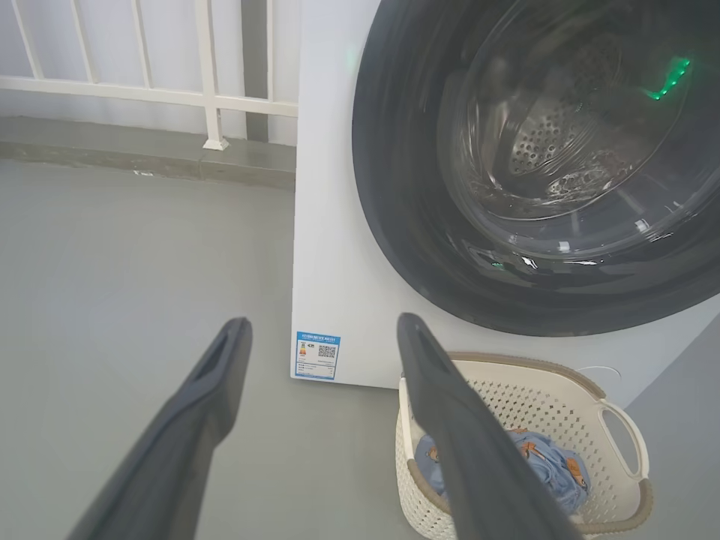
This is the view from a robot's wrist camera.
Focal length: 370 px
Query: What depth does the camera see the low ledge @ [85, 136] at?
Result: 101.6 centimeters
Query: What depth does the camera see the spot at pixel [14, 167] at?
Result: 100.3 centimeters
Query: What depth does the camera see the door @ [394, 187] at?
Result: 37.1 centimeters
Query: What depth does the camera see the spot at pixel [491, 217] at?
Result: 45.6 centimeters
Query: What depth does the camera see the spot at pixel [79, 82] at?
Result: 94.3 centimeters
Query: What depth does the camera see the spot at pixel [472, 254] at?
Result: 42.5 centimeters
